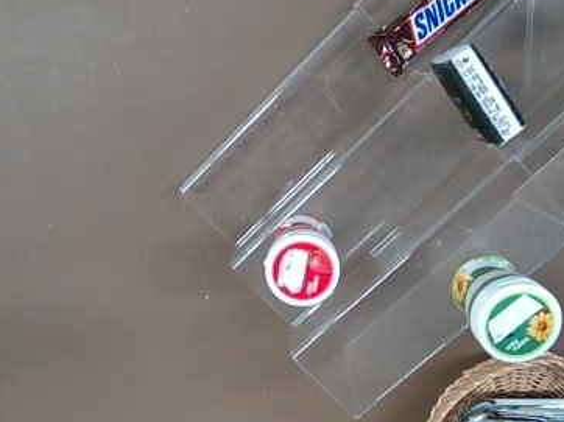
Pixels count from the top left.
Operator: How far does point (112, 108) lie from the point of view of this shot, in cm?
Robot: The camera is 57.3 cm from point (112, 108).
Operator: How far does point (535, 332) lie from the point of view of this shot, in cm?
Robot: The camera is 36.3 cm from point (535, 332).
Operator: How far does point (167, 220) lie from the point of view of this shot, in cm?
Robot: The camera is 59.1 cm from point (167, 220).
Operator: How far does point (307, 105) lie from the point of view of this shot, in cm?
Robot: The camera is 56.4 cm from point (307, 105).
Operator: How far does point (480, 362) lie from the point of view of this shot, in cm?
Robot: The camera is 60.7 cm from point (480, 362).
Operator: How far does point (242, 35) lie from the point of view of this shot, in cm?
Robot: The camera is 55.8 cm from point (242, 35).
